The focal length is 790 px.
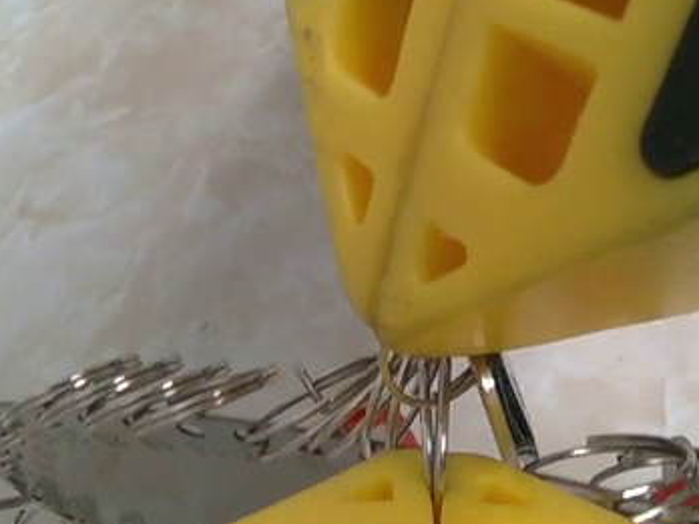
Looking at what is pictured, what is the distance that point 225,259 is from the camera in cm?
27.0

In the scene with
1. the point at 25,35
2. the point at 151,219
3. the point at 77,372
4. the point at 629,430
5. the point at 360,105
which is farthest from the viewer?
the point at 25,35

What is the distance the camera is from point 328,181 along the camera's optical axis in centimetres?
7.6

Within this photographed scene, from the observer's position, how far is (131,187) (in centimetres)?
29.5

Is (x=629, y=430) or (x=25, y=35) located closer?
(x=629, y=430)

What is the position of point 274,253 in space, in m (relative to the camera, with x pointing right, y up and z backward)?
(-0.024, 0.003, -0.268)

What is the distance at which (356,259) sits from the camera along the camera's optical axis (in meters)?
0.074

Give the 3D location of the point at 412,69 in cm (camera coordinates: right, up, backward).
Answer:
(0.5, 1.6, -6.4)

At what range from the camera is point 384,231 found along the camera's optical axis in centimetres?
7.1

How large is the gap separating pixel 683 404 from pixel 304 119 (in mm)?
167

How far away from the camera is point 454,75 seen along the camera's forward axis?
0.198 feet

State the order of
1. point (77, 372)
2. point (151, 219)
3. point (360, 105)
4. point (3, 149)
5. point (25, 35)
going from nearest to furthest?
1. point (360, 105)
2. point (77, 372)
3. point (151, 219)
4. point (3, 149)
5. point (25, 35)

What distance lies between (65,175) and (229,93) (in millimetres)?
68

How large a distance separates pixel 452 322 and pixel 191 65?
28.1 centimetres

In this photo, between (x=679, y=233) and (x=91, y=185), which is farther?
(x=91, y=185)

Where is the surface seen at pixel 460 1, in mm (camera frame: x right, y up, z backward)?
(8, 20, -58)

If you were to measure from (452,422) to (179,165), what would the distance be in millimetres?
141

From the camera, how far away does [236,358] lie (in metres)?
0.250

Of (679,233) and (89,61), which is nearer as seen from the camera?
(679,233)

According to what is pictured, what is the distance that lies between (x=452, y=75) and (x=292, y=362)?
0.628ft

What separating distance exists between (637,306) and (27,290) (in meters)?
0.250

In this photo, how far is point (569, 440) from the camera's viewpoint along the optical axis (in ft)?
0.707

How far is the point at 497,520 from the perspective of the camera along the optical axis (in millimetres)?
75
